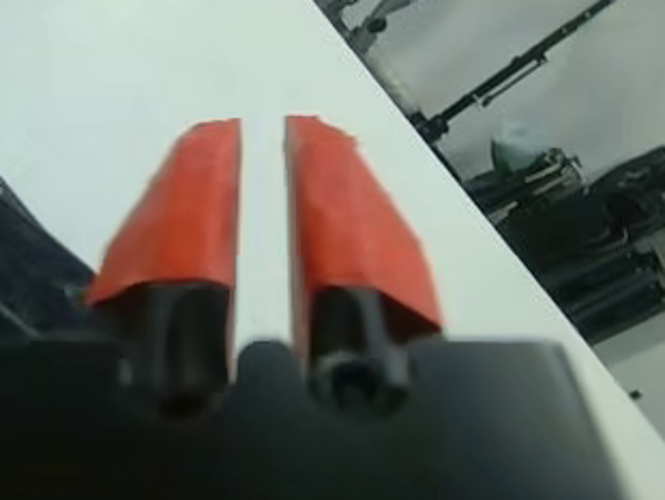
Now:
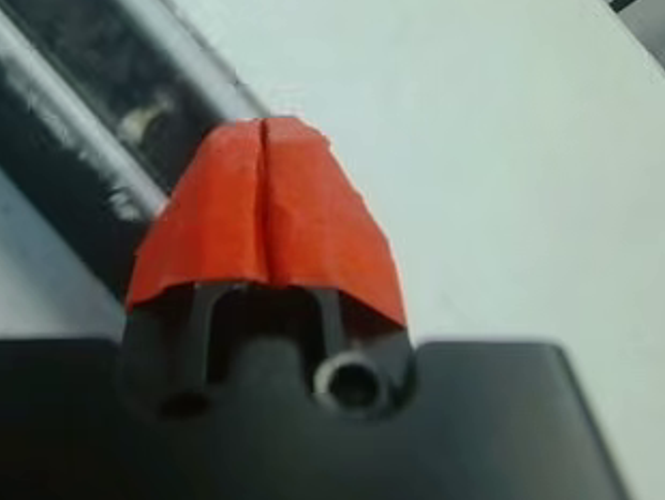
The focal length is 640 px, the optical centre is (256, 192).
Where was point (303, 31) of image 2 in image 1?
[96, 138]
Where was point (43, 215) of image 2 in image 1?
out of view
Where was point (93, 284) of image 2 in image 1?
out of view
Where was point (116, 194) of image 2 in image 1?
out of view
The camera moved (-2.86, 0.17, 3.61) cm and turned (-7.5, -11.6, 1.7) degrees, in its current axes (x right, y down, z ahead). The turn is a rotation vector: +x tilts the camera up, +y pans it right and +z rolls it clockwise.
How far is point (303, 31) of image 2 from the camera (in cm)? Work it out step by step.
Same point in image 1: (96, 138)
Lens distortion: small
Without the rotation = (96, 138) rotated by (7.5, 11.6, -1.7) degrees = (224, 58)
Disparity in x = 224 − 303 = -79 px
Pixels from centre = 224 − 256 = -32 px
Depth = (focal length × move right − pixels from centre × move ahead) ÷ disparity = (640 × (-2.86) − (-32) × 3.61) ÷ (-79) = (-1830.4 − (-115.52)) ÷ (-79) = -1714.88 ÷ (-79) = 21.7 cm
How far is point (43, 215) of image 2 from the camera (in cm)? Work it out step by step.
Same point in image 1: out of view, so can't triangulate
Depth by eye ≈ 12.2 cm
